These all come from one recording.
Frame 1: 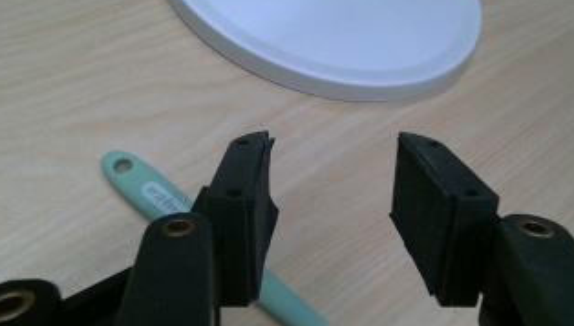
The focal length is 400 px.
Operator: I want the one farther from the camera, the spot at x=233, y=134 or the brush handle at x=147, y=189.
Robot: My answer is the spot at x=233, y=134.
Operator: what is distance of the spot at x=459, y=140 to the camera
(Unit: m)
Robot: That's 0.210 metres.
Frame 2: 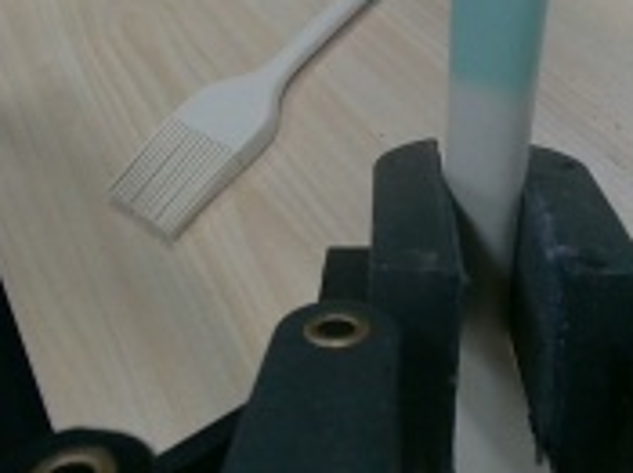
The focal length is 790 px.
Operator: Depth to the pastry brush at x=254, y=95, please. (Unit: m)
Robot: Around 0.231 metres.
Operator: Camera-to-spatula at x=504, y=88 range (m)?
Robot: Estimated at 0.078 metres.
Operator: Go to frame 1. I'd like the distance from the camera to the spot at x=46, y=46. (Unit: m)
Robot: It's 0.187 metres away.
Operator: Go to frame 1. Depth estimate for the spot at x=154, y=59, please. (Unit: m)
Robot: Approximately 0.196 metres.
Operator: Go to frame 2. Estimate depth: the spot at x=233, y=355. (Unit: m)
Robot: About 0.190 metres.
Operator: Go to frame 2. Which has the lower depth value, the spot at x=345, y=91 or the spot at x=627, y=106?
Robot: The nearer one is the spot at x=627, y=106.
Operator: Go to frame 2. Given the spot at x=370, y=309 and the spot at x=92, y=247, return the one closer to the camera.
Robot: I'd say the spot at x=370, y=309.
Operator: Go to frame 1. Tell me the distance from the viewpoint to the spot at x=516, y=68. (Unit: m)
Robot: Its depth is about 0.254 metres.
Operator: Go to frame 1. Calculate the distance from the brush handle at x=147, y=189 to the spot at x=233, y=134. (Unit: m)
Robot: 0.047 metres
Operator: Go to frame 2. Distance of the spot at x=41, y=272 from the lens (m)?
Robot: 0.227 metres or so.
